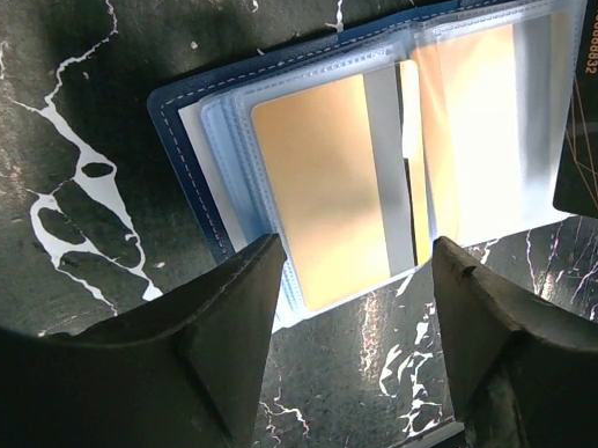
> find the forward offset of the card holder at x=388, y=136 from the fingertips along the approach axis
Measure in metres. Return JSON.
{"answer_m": 0.027}
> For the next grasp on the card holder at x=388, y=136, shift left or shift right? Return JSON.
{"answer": "right"}
